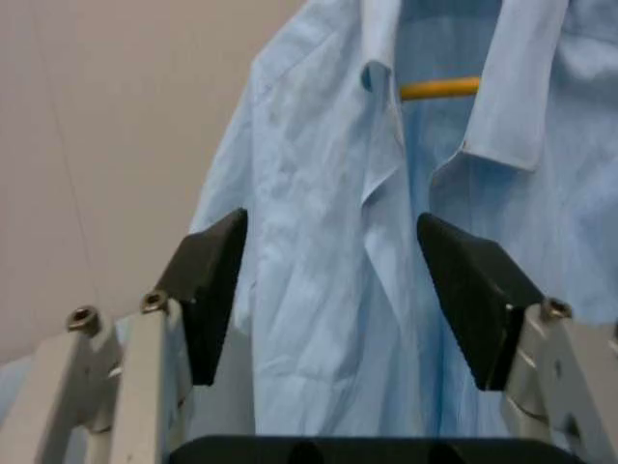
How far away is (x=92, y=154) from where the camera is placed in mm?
528

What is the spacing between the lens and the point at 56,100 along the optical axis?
493 millimetres

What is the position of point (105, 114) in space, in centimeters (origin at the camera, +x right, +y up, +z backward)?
(-34.3, 15.2, -53.0)

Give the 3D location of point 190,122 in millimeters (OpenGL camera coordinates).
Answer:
(-225, 162, -606)

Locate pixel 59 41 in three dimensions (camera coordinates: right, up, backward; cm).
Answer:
(-38.7, 22.6, -48.5)

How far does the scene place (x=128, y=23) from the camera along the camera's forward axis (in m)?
0.528

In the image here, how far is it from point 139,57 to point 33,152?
201 millimetres

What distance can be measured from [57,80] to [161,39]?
0.559 feet

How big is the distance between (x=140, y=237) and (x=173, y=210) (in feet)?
0.230

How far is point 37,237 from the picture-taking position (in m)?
0.498

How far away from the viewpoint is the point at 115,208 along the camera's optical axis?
0.556 metres

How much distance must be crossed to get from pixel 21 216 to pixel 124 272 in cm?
15.7

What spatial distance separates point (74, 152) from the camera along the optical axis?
515mm

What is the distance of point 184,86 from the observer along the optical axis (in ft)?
1.931

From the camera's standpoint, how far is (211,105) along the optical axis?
622 mm

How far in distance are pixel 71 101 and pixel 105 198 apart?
12.7 centimetres

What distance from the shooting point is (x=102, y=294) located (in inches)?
21.40

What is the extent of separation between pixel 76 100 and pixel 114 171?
9.9 cm
